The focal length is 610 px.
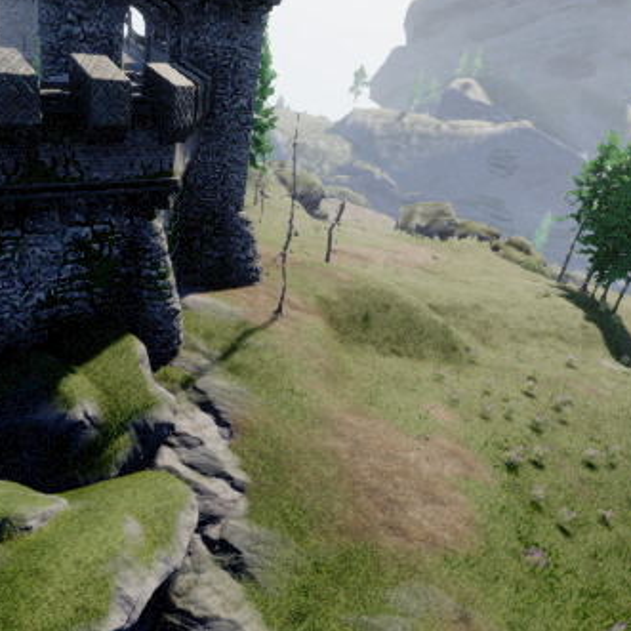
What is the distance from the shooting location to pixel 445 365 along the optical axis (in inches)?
1281

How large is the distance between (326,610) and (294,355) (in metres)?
13.2

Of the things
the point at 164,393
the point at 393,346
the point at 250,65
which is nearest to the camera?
the point at 164,393

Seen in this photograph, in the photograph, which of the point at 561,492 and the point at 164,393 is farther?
the point at 561,492

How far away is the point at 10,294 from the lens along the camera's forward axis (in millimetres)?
19828

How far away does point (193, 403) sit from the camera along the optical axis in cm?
2186

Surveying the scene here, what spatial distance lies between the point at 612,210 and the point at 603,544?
34.1 m

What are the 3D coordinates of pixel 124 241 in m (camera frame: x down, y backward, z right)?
(-2.67, -22.62, -7.15)

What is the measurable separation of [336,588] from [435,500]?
505 cm

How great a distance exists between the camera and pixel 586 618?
17380mm

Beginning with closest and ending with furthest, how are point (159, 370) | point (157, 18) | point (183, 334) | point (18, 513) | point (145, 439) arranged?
point (18, 513)
point (145, 439)
point (159, 370)
point (183, 334)
point (157, 18)

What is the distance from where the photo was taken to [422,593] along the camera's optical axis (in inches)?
606

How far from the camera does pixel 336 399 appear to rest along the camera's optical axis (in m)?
25.3

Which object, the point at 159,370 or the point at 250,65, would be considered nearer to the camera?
the point at 159,370

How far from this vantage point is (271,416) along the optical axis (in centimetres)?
2203

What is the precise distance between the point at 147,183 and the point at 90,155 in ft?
8.06

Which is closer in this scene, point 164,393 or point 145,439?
point 145,439

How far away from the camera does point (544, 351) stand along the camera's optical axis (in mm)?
37498

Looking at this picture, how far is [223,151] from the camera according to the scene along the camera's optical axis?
3166 cm

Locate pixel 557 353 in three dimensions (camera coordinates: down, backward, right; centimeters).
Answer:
(254, -3772, 1369)

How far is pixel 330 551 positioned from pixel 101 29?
24.2 m

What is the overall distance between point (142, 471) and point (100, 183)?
966cm

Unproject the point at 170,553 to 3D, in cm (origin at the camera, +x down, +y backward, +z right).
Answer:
(612, -1459, -373)
